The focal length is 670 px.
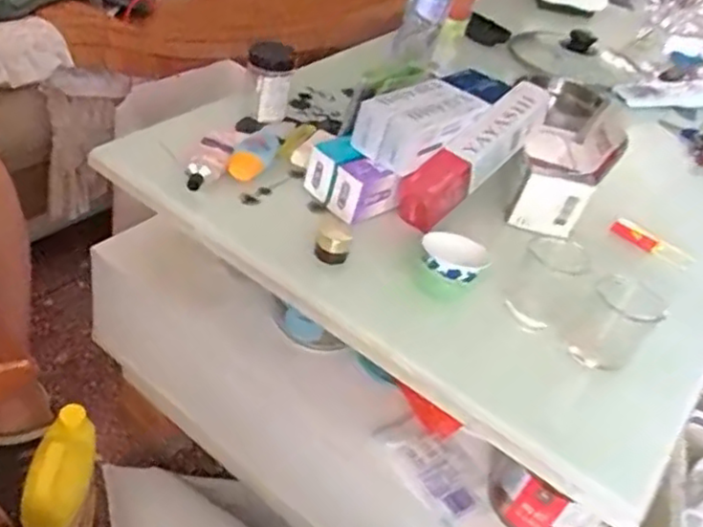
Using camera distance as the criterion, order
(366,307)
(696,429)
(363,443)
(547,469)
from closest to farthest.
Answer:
1. (547,469)
2. (366,307)
3. (363,443)
4. (696,429)

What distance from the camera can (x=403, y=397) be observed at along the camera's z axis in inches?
26.35

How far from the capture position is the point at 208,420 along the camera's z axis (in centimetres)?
78.1

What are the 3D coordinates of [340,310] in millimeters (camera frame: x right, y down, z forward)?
(-12, 41, 598)

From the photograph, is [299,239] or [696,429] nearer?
[299,239]

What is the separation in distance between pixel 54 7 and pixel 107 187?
0.993 feet

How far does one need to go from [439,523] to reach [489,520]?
0.04 meters

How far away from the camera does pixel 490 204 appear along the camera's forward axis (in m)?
0.78

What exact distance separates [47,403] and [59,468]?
281 millimetres

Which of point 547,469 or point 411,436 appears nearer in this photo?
point 547,469

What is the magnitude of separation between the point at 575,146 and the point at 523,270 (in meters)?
0.23

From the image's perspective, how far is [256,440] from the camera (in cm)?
75.4

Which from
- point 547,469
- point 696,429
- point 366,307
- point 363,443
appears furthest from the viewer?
point 696,429

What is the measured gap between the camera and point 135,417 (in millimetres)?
1001

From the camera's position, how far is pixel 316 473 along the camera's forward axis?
722 millimetres

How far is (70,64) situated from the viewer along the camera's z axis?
3.039ft

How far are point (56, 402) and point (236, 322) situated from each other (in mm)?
420

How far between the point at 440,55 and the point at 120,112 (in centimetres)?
48.4

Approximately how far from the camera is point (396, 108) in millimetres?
678

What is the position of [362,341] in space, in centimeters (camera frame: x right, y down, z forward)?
(0.6, 6.7, 58.3)

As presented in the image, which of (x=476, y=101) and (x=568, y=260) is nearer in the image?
(x=568, y=260)

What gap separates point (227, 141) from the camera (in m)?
0.74

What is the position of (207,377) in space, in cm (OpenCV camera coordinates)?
(-17.0, 13.3, 76.6)
